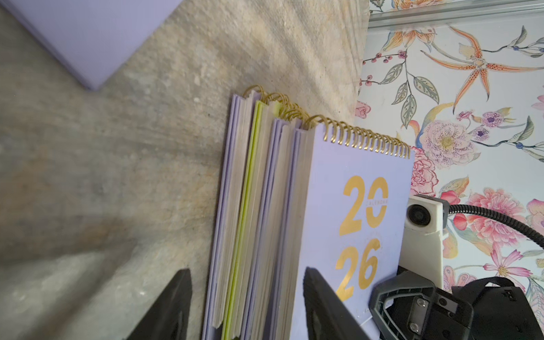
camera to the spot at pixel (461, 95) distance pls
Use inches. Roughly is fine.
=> 25 in
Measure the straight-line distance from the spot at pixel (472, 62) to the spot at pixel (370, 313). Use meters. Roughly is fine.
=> 0.72 m
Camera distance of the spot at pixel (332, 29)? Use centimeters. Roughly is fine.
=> 33 cm
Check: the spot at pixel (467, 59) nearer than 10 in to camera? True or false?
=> false
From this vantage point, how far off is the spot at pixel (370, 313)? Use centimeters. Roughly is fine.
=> 20 cm
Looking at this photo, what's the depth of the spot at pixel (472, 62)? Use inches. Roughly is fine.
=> 25 in
